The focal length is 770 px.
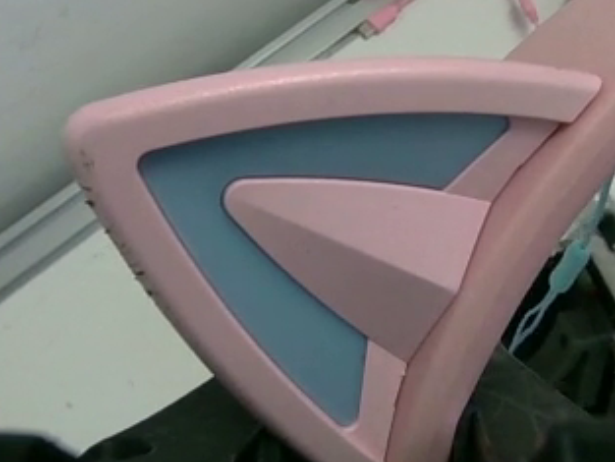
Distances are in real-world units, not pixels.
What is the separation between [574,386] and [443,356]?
0.972 ft

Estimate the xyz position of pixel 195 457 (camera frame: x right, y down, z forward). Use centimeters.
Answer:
(-1.0, 2.0, 7.1)

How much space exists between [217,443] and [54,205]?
618 millimetres

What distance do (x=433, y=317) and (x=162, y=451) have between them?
1.14 inches

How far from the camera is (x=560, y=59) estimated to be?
0.08 metres

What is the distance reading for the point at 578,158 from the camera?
75mm

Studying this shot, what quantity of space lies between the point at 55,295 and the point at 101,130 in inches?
22.63

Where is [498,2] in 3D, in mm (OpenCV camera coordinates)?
(183, -219, 716)

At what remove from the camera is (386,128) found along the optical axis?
7.3cm

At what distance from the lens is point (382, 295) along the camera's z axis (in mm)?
77

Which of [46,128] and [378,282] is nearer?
[378,282]

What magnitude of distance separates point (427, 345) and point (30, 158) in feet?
2.00

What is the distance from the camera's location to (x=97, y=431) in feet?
1.86

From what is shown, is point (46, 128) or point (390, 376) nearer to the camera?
point (390, 376)

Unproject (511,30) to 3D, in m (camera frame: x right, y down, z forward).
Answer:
(0.192, -0.189, 0.702)

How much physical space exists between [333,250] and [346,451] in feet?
0.07

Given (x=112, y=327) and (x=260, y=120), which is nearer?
(x=260, y=120)

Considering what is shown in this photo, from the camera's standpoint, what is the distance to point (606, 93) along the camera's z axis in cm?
7.5

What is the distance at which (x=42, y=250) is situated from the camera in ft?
2.10

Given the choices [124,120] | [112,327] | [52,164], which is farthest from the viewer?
[52,164]

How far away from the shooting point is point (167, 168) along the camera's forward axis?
69 mm

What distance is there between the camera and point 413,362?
8.0 cm

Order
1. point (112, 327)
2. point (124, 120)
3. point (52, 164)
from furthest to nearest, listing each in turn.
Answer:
point (52, 164) > point (112, 327) > point (124, 120)
